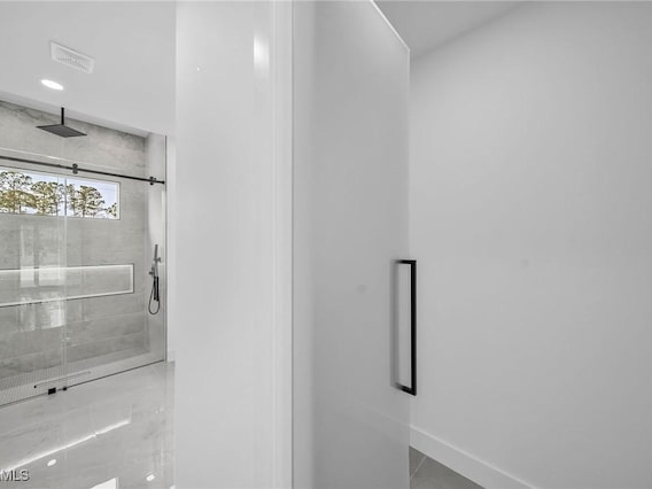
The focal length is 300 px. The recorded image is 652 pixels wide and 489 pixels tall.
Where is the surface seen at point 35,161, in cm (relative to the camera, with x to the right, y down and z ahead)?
(-260, -74, 263)

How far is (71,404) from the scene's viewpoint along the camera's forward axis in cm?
245

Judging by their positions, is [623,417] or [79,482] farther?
[79,482]

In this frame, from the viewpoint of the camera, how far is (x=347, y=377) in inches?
34.0

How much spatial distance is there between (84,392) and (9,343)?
745 millimetres

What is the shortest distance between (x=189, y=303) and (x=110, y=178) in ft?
9.05

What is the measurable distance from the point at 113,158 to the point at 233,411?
11.4 feet

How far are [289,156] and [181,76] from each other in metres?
0.84

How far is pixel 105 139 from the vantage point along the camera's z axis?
3.21 m

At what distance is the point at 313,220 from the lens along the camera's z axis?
0.82 metres

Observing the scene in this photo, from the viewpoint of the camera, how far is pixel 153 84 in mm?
2261

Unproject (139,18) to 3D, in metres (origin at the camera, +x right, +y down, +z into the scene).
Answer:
(-1.02, -1.23, 1.62)

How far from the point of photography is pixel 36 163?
8.65 feet

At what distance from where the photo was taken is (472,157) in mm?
909

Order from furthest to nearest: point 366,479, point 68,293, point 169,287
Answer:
1. point 169,287
2. point 68,293
3. point 366,479

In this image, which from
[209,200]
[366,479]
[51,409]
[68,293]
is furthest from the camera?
[68,293]

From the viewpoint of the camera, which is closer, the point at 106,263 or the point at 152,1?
the point at 152,1

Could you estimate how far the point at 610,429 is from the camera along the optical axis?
825 mm

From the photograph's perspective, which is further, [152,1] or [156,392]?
[156,392]

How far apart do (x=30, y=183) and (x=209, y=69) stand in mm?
2699

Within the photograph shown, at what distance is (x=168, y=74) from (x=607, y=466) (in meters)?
2.93

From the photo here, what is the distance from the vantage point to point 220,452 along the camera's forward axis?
0.95 meters

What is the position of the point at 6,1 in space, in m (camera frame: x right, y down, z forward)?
(-1.62, -1.23, 1.49)
